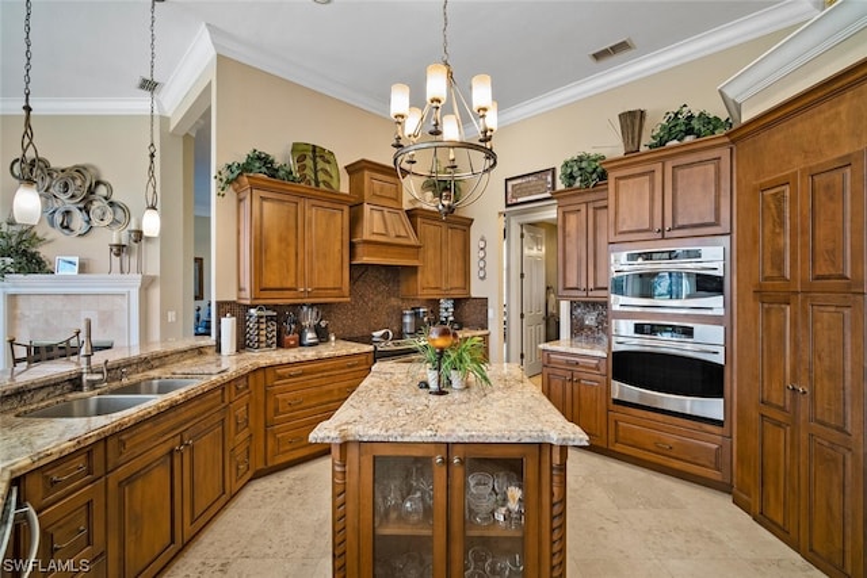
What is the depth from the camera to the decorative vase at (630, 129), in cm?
342.2
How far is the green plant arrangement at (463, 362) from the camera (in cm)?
210.2
